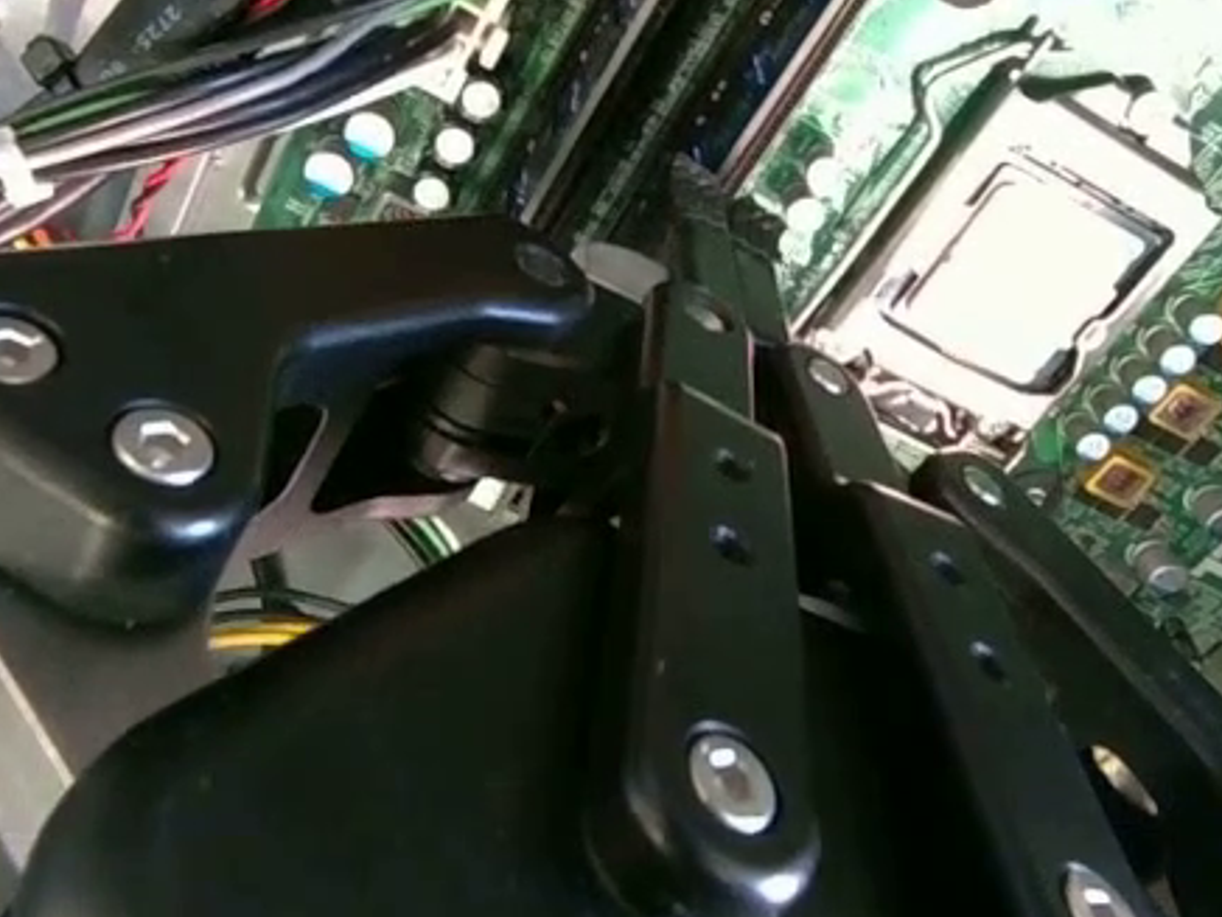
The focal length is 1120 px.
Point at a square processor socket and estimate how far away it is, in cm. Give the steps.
Position in the image: (1007, 265)
Edges: (905, 377), (1130, 138)
Size in the image = √((1130 − 905)² + (377 − 138)²) = 328 px
Actual size ≈ 5.4 cm
Depth = focal length × actual size / size in the image = 1120 × 5.4 / 328 = 18.4 cm
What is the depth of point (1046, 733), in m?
0.078
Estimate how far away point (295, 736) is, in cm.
6.0
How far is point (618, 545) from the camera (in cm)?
8.5
